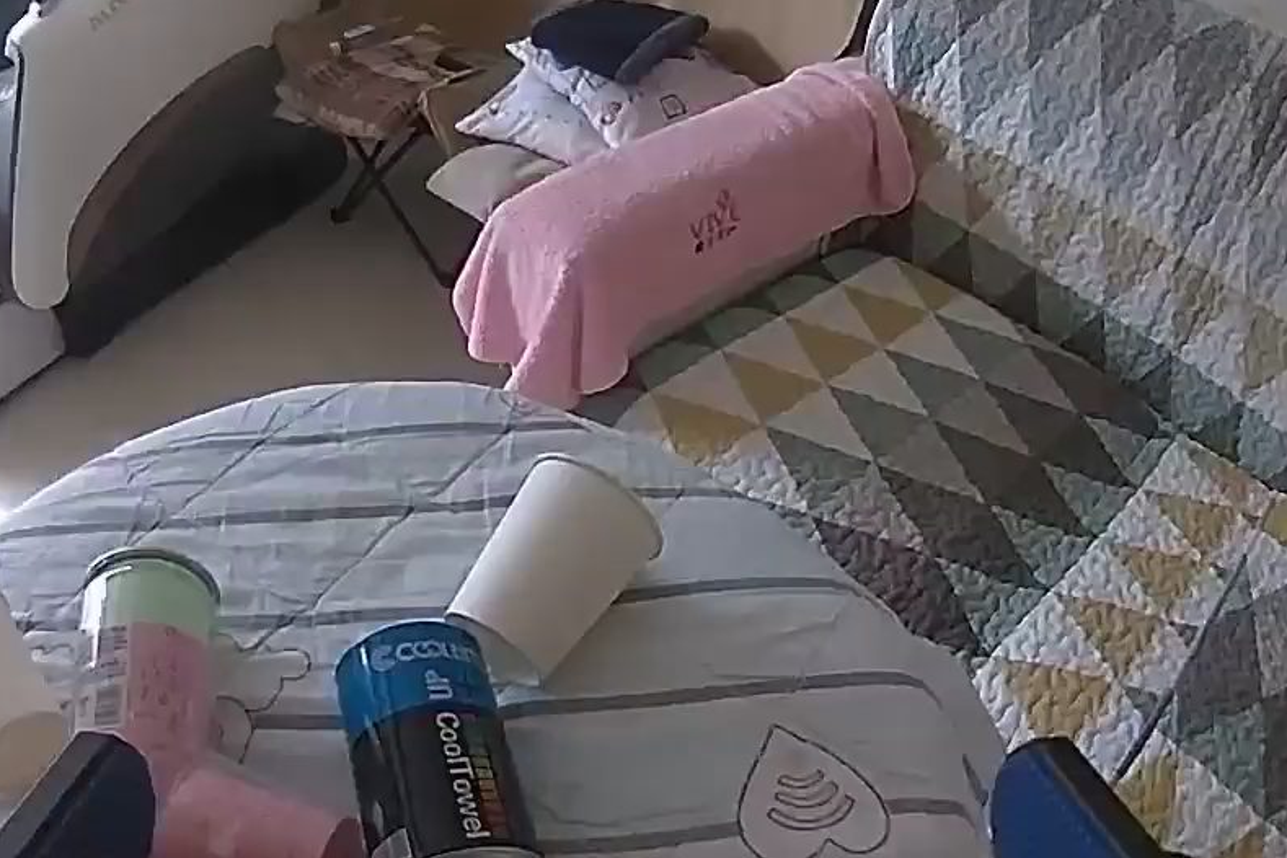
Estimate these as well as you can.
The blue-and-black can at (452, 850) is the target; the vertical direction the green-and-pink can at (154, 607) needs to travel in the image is down.
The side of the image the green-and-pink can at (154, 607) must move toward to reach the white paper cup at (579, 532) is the right.
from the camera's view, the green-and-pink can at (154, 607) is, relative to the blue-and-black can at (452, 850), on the left.
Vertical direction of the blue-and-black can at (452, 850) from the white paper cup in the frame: down
